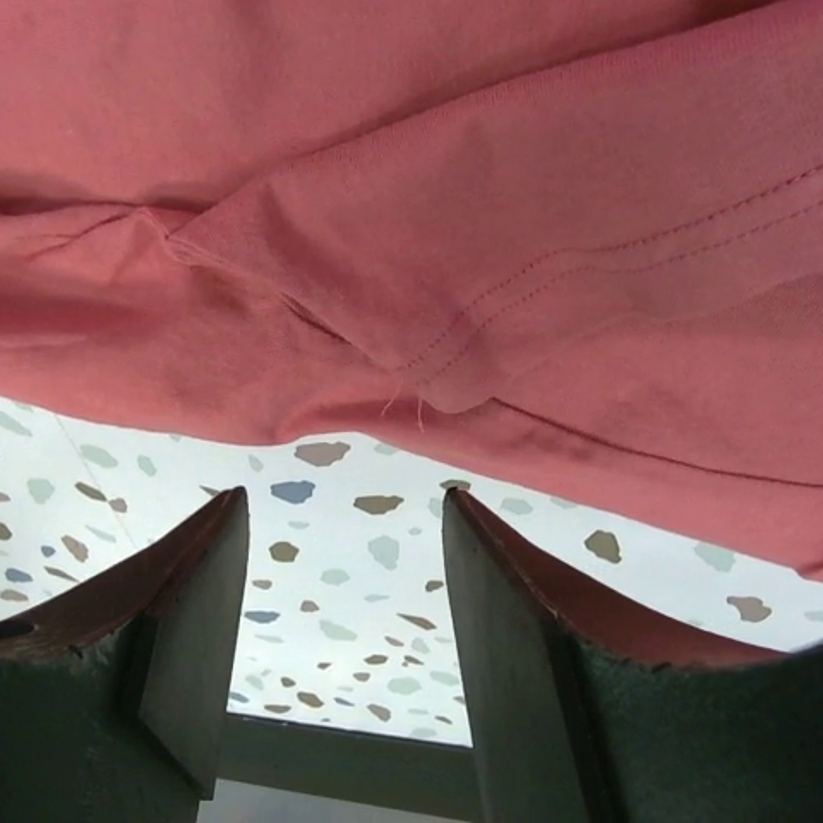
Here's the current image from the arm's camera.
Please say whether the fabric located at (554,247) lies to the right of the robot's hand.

Yep.

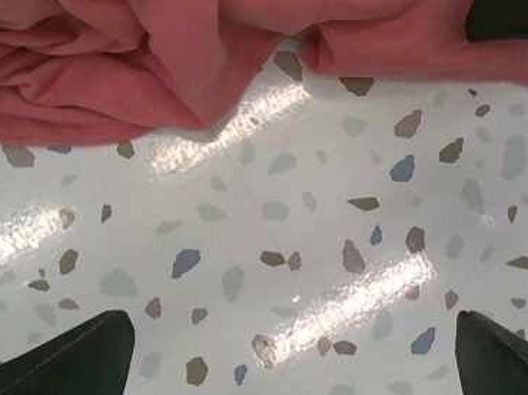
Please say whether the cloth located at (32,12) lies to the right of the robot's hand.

Nope.

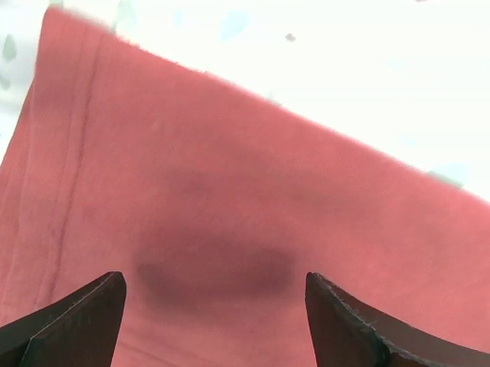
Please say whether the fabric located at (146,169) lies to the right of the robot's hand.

Nope.

